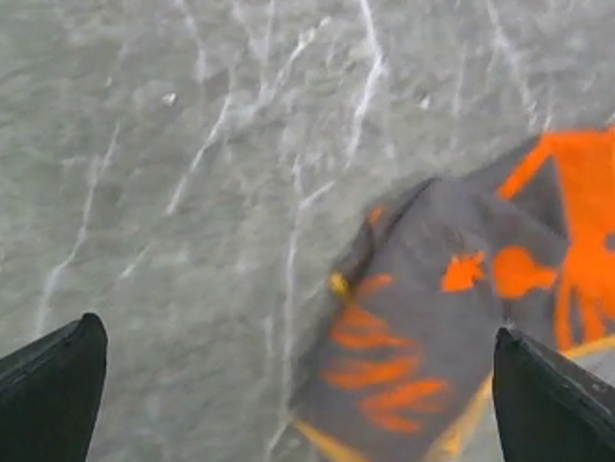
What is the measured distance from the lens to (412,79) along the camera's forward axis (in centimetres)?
50.1

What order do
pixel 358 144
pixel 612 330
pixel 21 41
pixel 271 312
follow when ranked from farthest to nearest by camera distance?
pixel 612 330 > pixel 358 144 > pixel 271 312 > pixel 21 41

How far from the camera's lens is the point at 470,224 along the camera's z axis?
1.594 feet

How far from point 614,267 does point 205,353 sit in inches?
13.03

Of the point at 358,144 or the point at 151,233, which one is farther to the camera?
the point at 358,144

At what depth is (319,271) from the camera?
0.455 m

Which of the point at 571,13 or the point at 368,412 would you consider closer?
the point at 368,412

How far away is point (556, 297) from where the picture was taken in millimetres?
530

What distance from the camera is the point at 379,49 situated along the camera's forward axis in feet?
1.614

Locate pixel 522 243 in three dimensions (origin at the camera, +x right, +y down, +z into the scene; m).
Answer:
(0.147, 0.008, 0.495)

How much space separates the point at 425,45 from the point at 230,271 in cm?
21.4

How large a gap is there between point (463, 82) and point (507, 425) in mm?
415

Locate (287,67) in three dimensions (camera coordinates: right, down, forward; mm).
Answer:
(-12, -102, 461)

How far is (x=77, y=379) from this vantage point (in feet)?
0.436

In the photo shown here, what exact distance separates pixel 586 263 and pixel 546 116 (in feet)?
0.379

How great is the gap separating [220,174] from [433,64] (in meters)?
0.178

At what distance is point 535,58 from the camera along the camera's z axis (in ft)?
1.812

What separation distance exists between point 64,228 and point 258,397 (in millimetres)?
146

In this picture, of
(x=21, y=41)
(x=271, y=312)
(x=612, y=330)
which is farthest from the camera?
(x=612, y=330)

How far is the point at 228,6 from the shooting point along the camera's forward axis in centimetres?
44.9

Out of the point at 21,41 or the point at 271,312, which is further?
the point at 271,312

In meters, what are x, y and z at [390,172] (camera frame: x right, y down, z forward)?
(0.055, -0.039, 0.485)

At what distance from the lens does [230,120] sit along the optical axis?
0.441m
